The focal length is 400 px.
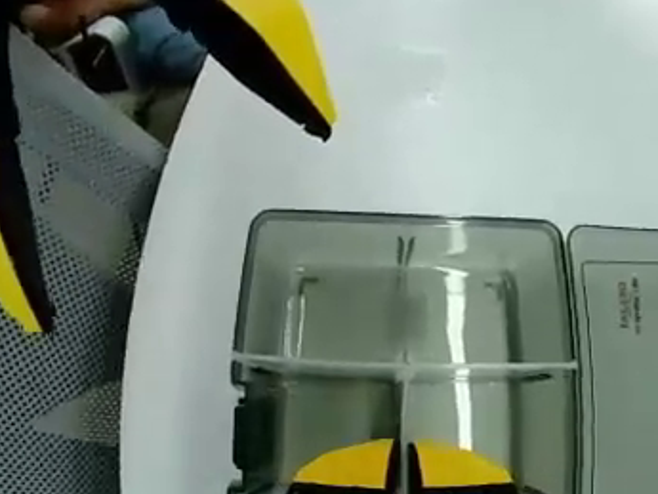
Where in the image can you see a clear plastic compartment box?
(319, 304)

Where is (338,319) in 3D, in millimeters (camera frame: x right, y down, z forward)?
(4, 32, 176)

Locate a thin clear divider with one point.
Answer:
(399, 412)

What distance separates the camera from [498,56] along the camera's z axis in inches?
9.11

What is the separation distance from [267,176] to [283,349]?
92 millimetres

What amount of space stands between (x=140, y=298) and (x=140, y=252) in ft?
0.137

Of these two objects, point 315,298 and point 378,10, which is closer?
point 315,298

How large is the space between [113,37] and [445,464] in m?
0.849

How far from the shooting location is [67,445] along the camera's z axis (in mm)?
166

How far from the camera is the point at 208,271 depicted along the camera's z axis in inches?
7.65

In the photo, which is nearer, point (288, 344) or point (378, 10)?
point (288, 344)

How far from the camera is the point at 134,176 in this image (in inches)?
8.52

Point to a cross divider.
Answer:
[405, 369]

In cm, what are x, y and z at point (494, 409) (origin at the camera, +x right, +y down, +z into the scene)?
(7.0, 7.0, 15.2)

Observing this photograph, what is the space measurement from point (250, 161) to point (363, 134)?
6.4cm

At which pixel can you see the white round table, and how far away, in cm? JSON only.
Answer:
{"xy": [548, 63], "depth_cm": 22.6}

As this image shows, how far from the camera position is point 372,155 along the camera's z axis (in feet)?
0.686

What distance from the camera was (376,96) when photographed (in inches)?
8.88

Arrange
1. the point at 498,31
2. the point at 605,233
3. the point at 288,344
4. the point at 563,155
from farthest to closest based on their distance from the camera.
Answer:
1. the point at 498,31
2. the point at 563,155
3. the point at 288,344
4. the point at 605,233

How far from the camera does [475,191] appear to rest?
0.194m

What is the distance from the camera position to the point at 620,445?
105 millimetres
